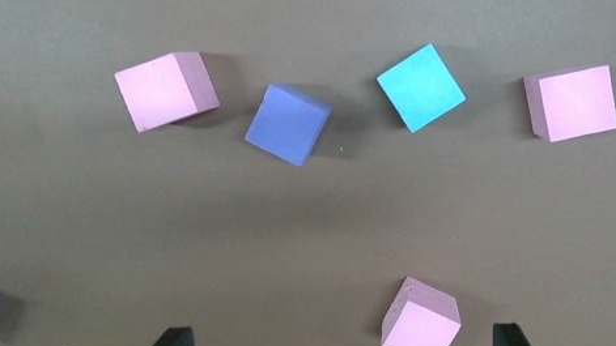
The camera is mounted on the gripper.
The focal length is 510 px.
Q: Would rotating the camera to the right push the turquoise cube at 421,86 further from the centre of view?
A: No.
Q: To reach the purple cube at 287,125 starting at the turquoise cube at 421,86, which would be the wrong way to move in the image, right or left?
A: Right.
